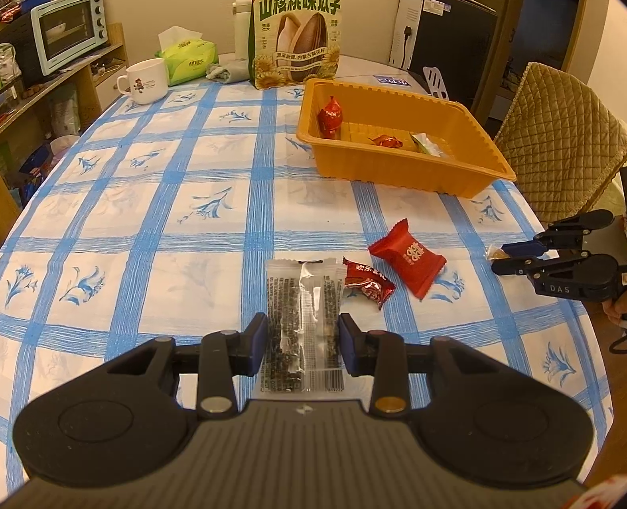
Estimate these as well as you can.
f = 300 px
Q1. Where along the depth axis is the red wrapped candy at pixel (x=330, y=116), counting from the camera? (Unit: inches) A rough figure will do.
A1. About 15 in

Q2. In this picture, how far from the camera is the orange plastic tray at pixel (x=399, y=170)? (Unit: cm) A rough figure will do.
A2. About 33 cm

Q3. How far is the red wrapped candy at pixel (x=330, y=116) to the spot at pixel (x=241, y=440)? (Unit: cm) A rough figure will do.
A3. About 40 cm

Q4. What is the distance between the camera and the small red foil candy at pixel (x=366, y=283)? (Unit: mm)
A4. About 246 mm

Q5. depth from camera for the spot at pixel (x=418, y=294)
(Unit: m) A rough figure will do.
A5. About 0.26 m

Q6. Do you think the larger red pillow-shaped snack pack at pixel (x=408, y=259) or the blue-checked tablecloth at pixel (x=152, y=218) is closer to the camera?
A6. The larger red pillow-shaped snack pack

